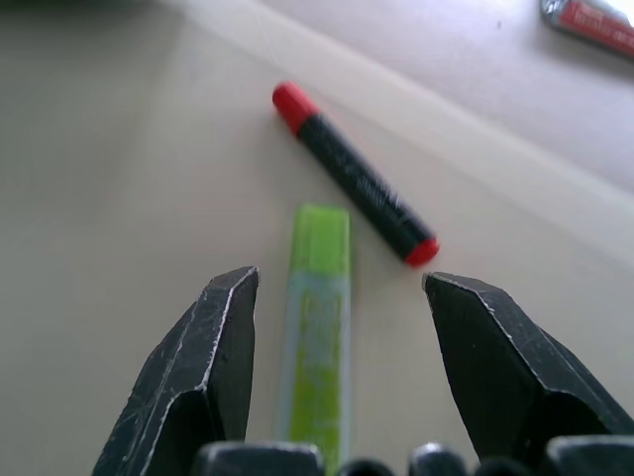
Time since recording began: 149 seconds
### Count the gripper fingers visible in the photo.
Two gripper fingers.

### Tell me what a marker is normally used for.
A marker is normally used for writing or drawing on surfaces.

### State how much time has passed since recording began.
149 seconds have passed since recording began.

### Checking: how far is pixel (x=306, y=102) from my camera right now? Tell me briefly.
7.8 inches or so.

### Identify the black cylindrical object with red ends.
It is a marker pen.

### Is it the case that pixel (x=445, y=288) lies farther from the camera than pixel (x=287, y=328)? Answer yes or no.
no

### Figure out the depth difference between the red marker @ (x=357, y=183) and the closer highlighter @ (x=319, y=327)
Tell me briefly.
Around 1.4 inches, I think.

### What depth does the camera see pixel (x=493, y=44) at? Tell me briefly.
Roughly 10.3 inches.

